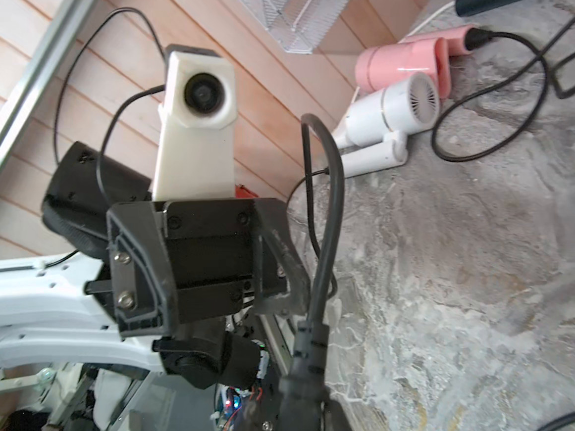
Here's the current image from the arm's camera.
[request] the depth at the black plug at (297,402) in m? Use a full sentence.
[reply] The estimated depth of the black plug at (297,402) from the camera is 0.085 metres.
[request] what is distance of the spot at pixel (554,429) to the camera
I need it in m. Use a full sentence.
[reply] The spot at pixel (554,429) has a depth from the camera of 0.193 metres.
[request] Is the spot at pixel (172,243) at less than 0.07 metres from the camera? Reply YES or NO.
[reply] NO
